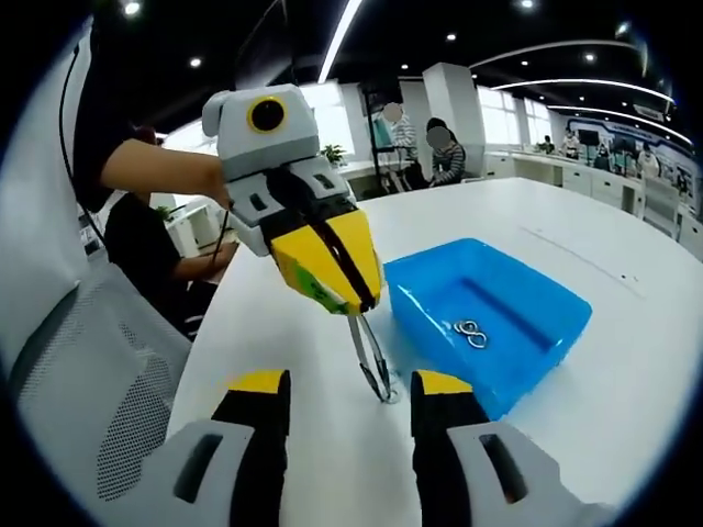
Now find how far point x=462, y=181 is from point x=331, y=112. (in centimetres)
The distance separating point x=331, y=112 and point x=462, y=181 is roughly 310.4cm.
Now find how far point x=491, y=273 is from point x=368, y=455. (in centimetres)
The distance separating point x=368, y=455 and point x=491, y=273 is roughly 20.7cm.
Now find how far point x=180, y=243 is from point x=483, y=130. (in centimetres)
The distance separating point x=483, y=130 and point x=180, y=243 is roughly 534.2cm.
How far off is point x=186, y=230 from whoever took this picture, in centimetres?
The range from the camera to point x=186, y=230 is 274.8cm.
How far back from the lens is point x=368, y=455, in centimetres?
In this image, the depth of point x=368, y=455 is roughly 11.3cm.
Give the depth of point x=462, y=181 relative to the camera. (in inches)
The z-distance from the camera to point x=462, y=181 is 69.4in.
